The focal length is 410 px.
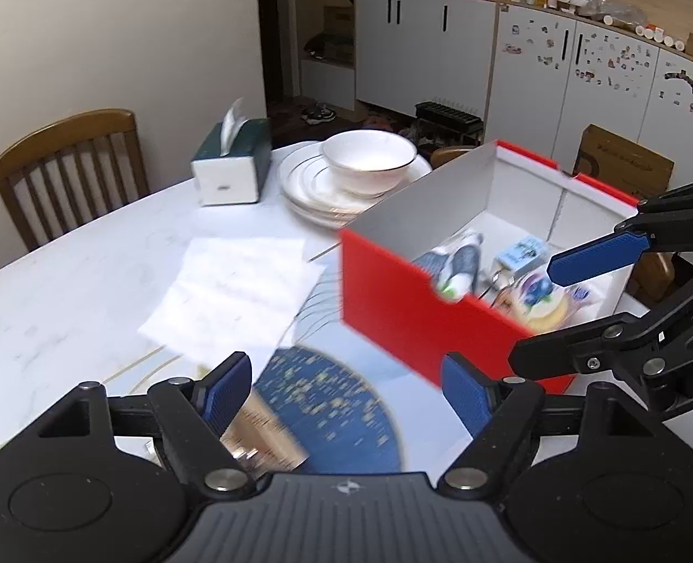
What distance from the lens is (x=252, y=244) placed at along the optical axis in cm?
48.2

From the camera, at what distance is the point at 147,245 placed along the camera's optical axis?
48.6cm

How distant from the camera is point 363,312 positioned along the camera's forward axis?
358 mm

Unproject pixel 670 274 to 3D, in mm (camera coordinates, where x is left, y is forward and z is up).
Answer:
(-441, 430, 3)

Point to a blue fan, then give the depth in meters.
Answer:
(335,415), 0.319 meters

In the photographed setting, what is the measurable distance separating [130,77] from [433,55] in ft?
5.454

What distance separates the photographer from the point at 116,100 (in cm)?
96.3

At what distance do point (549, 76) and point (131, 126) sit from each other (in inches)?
69.42

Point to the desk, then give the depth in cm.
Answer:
(51,291), 41.7 cm

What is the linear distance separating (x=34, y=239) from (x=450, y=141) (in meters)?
2.048

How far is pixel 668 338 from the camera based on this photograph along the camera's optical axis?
3.98 inches

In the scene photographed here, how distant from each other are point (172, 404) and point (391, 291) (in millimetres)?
241

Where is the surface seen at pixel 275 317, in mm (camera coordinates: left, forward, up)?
(69, 394, -35)

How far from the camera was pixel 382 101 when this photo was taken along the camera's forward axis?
246.4 cm

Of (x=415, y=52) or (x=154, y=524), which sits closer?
(x=154, y=524)

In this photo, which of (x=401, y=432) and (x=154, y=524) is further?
(x=401, y=432)

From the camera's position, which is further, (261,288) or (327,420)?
(261,288)

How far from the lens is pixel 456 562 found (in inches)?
1.65

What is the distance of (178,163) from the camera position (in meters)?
1.225
